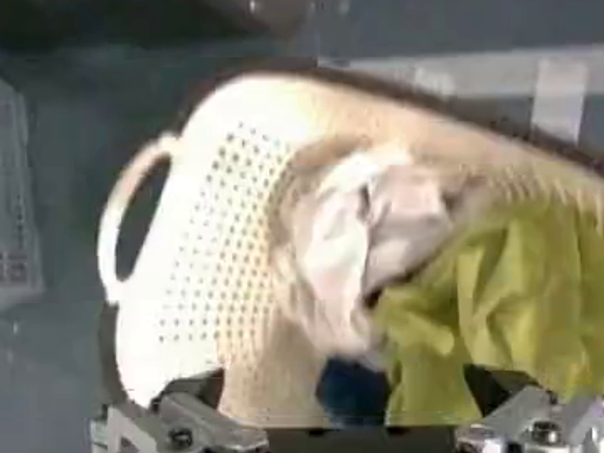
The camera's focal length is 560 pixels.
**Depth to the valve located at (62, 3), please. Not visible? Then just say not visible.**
not visible

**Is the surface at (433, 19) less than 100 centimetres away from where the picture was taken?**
Yes.

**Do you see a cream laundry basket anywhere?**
Yes.

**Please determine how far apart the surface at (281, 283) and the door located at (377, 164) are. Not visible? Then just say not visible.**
not visible

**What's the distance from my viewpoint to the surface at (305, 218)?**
42.1 centimetres.

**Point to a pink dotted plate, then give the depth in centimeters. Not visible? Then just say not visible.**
not visible

